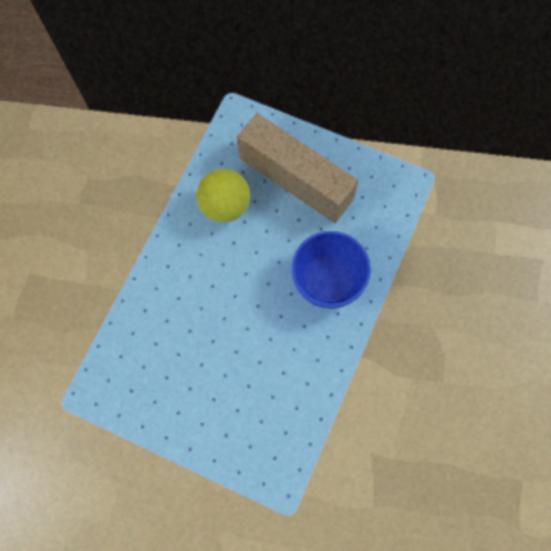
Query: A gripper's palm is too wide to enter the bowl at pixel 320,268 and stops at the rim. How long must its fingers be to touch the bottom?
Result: about 38 mm
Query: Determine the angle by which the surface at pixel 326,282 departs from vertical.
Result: about 90 deg
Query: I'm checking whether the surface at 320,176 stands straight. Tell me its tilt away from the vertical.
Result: about 90 deg
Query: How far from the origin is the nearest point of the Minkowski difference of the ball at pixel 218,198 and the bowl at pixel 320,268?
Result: about 74 mm
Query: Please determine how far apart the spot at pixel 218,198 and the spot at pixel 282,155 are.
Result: about 83 mm
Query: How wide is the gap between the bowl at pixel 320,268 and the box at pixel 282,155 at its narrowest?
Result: about 25 mm
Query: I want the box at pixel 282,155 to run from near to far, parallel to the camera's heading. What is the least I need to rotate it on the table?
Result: about 50 deg
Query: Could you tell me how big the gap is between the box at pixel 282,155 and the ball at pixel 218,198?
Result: about 27 mm
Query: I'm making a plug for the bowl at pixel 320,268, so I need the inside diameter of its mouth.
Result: about 76 mm
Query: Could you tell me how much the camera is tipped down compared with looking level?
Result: about 73 deg
